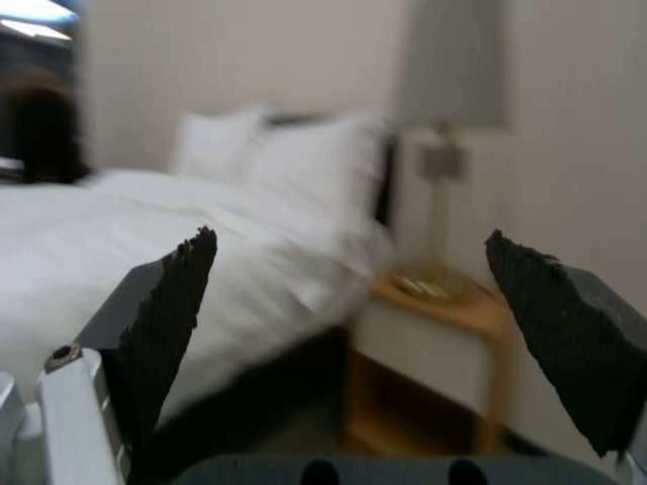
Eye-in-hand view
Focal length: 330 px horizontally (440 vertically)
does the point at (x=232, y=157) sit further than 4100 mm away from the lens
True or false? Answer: false
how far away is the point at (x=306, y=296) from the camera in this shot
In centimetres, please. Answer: 82.7
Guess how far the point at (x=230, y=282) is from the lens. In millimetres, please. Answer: 722
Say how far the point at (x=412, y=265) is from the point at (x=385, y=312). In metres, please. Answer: 0.230
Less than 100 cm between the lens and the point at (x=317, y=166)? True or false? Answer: false
